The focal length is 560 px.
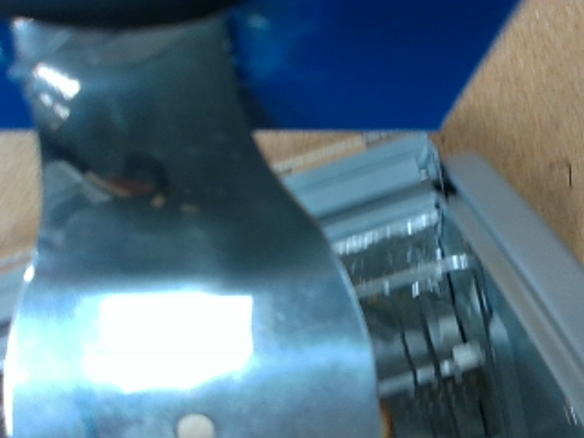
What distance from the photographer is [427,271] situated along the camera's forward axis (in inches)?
10.56

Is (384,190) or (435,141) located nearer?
(384,190)

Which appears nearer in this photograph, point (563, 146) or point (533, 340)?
point (533, 340)

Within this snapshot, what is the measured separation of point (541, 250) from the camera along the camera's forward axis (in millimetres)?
202

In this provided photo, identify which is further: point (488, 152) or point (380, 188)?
point (488, 152)

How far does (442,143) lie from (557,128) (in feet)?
0.230

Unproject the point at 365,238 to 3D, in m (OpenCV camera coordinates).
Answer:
(0.030, 0.010, 0.258)

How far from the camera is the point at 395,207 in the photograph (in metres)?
0.250

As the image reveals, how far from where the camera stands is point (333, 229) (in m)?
0.258

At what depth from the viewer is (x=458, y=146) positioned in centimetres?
33.5

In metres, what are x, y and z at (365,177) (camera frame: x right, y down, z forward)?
(0.031, -0.018, 0.261)

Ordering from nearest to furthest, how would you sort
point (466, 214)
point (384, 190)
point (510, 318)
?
1. point (510, 318)
2. point (466, 214)
3. point (384, 190)

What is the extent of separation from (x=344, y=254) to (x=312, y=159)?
0.154 feet

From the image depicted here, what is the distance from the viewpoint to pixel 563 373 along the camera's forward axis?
0.571 feet

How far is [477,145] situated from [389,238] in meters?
0.115

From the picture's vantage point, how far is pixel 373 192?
0.261 meters

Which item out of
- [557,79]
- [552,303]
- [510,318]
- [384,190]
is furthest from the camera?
[557,79]

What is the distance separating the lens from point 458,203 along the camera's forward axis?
9.29 inches

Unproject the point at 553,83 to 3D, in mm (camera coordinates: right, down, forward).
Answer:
(144, -76, 321)

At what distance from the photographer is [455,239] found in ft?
0.795

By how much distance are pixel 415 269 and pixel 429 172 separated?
0.048 meters

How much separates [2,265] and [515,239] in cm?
27.6

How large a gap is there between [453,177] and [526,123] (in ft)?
0.380
